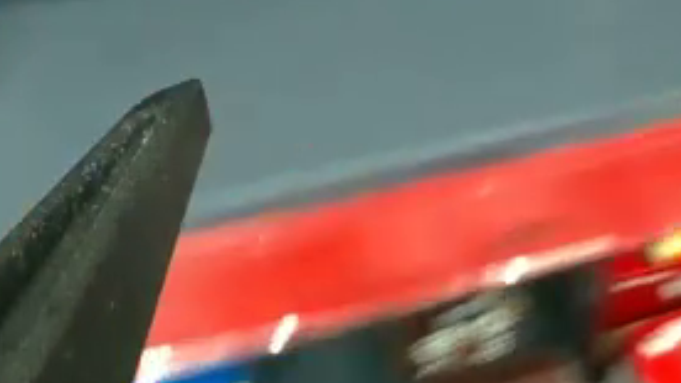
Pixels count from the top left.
Operator: What depth does the camera see the spot at (502, 273) at? Answer in a sentence.
Robot: The spot at (502, 273) sits about 10.4 in away.
Operator: How far away from the viewer does the spot at (317, 297) sit? Answer in a sentence.
Robot: I'd estimate 10.0 in.
Operator: depth from camera for the spot at (30, 95)
Answer in a sentence.
Robot: It's roughly 10.9 in from the lens.
Operator: Not the pixel distance, the real one: how far is the spot at (317, 297) from the spot at (647, 218)? Answer in a sentence.
Robot: It's about 4.4 in.
Operator: Is it the case that the spot at (647, 218) is closer to the camera than the spot at (662, 260)? True or false?
Robot: True
